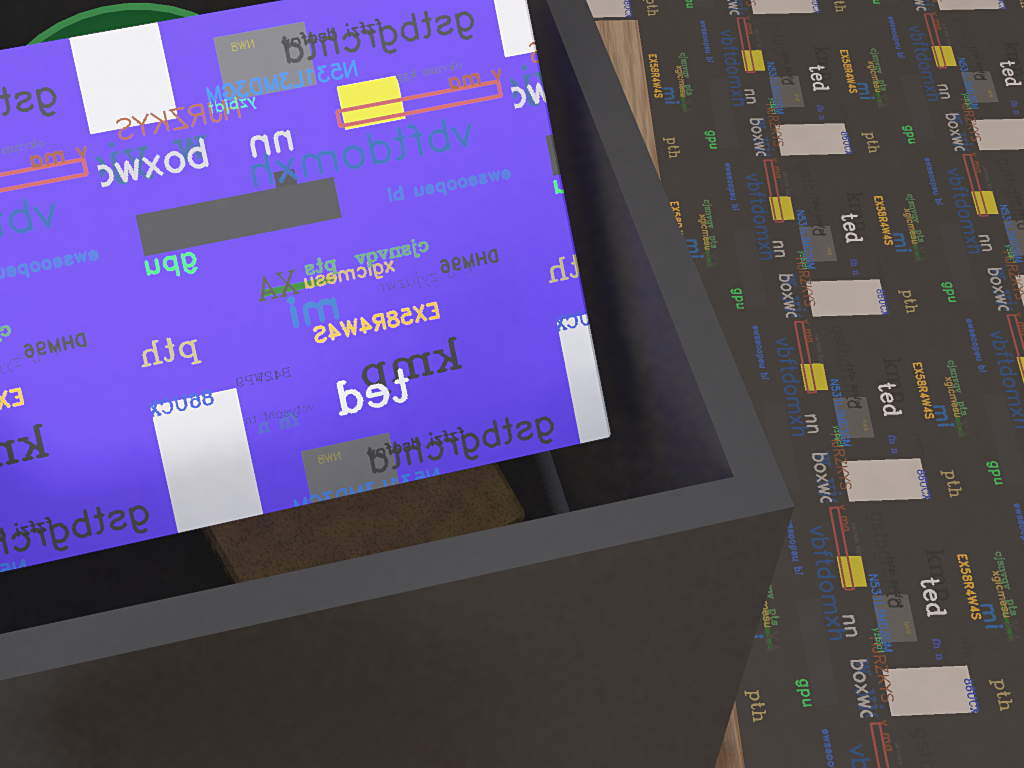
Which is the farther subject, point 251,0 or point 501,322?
point 251,0

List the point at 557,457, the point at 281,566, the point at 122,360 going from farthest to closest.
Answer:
the point at 557,457 > the point at 281,566 > the point at 122,360

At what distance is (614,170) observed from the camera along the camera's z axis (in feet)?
1.826

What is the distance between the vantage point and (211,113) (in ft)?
1.761

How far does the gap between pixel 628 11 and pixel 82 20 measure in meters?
1.693

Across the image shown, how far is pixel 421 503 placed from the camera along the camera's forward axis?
69.0 centimetres

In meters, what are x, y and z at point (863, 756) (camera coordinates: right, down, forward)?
(0.333, 0.353, 1.689)

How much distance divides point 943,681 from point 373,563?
4.476ft

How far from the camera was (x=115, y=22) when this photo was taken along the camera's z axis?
2.086 ft

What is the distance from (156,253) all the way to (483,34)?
0.120 m

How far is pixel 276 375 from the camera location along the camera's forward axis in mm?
545

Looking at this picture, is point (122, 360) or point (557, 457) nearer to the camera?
point (122, 360)

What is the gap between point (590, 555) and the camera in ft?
1.575

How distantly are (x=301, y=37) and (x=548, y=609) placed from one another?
0.188m

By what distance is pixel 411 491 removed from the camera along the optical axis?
69.0 cm

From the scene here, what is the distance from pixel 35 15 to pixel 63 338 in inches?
10.61

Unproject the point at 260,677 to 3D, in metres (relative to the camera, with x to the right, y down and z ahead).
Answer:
(-0.069, 0.080, 0.488)

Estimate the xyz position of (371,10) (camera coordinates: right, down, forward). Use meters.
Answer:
(-0.043, -0.114, 0.543)

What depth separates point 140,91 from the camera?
0.533 meters

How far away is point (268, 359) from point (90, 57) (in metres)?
0.104

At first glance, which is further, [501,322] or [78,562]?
[78,562]

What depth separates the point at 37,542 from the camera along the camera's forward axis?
53.6cm

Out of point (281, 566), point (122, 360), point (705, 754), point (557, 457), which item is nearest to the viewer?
point (122, 360)
